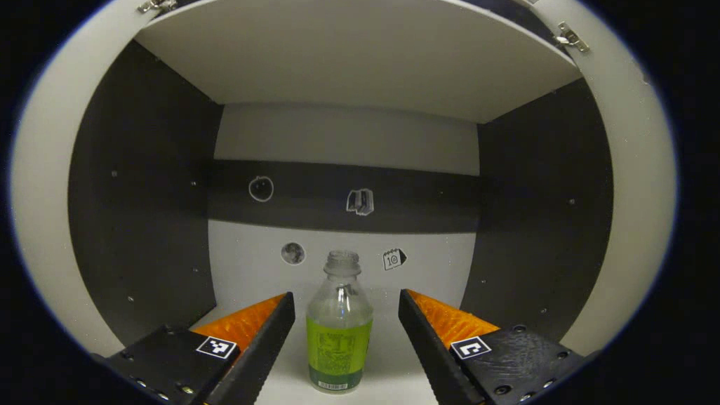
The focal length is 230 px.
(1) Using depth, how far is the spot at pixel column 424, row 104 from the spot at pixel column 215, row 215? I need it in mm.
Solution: 401 mm
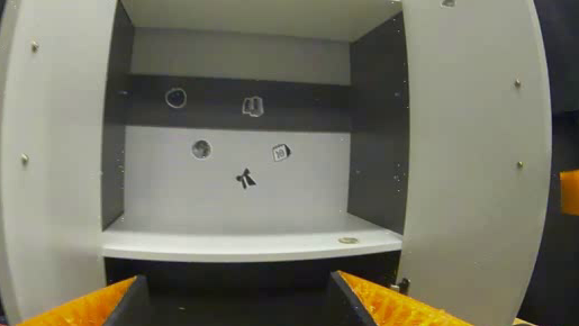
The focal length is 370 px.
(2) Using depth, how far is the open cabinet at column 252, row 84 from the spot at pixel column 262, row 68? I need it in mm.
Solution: 47 mm
